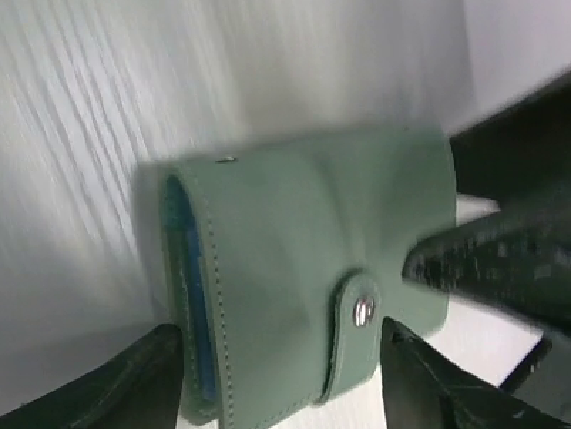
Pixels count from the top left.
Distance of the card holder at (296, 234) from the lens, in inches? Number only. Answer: 6.0
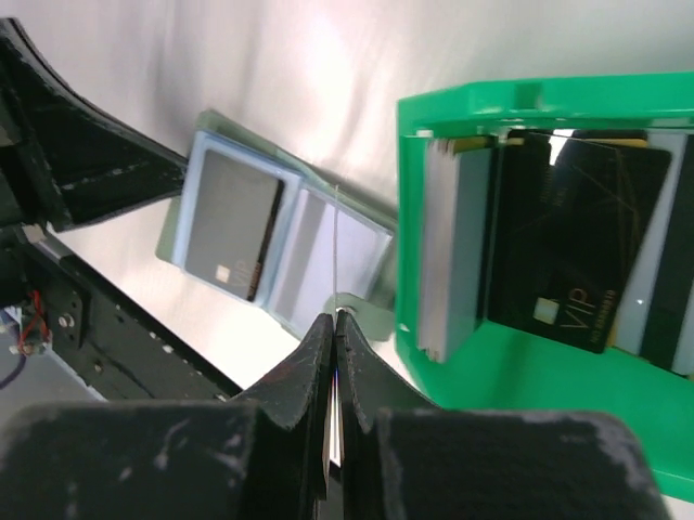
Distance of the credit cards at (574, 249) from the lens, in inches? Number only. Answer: 6.8
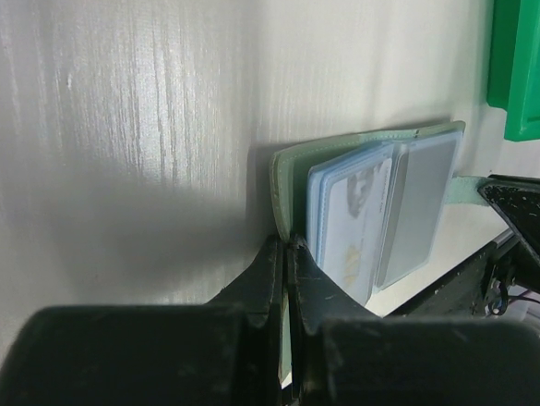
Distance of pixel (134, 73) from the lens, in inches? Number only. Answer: 3.7
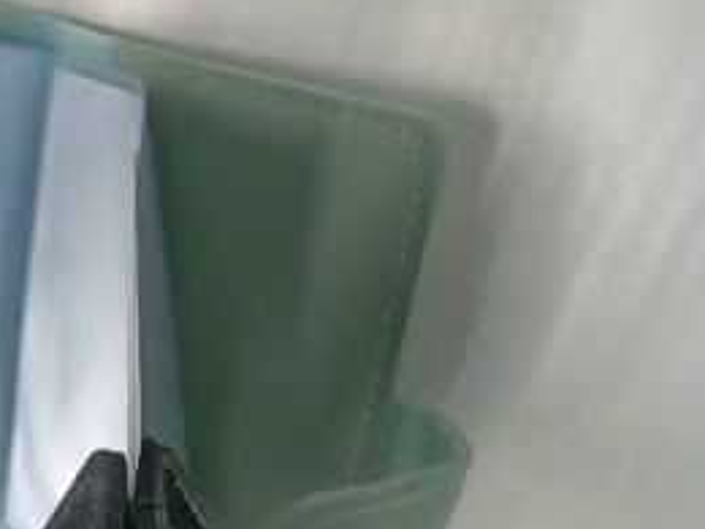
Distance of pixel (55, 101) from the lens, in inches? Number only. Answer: 6.9
